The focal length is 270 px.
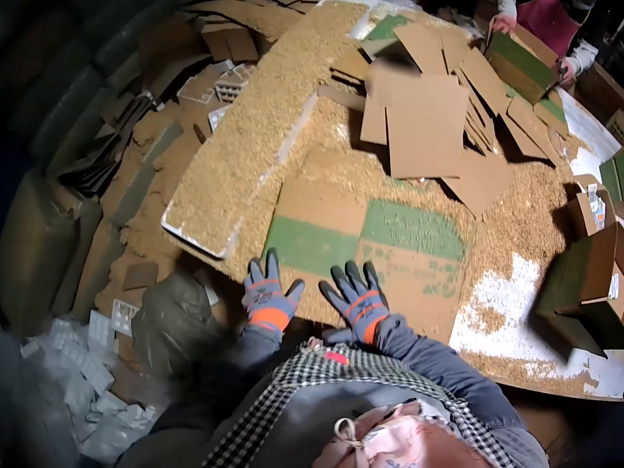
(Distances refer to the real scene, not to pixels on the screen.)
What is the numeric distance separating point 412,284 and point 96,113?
6.287 feet

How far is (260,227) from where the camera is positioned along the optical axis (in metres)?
0.56

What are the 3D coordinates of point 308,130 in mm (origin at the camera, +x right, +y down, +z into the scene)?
(-8, -258, 638)

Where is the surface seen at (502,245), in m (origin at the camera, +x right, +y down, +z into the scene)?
(0.476, 0.033, 0.555)

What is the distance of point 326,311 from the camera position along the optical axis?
518 mm

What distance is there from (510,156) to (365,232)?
1.690 feet

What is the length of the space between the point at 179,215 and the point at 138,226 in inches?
42.19

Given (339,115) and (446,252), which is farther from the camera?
(339,115)

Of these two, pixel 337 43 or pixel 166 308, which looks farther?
pixel 166 308

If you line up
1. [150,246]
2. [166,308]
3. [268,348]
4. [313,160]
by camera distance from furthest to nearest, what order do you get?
[150,246]
[166,308]
[313,160]
[268,348]

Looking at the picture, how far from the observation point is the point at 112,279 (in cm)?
124.5

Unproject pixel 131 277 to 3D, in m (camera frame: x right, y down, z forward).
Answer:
(-1.028, 0.257, 1.279)

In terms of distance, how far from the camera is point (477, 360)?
49.5 cm

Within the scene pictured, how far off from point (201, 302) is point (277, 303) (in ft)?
2.84

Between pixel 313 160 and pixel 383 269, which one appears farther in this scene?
pixel 313 160

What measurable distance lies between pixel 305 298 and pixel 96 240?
4.573 feet

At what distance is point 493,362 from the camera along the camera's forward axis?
0.49 metres

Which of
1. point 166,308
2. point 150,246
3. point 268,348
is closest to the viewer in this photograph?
point 268,348

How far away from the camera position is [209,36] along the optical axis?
1.28m

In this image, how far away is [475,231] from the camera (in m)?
0.53

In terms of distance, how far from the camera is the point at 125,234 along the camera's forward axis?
1.31 m

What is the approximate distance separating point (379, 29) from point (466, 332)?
0.88 m

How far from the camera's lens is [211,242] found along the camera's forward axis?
52.5 centimetres
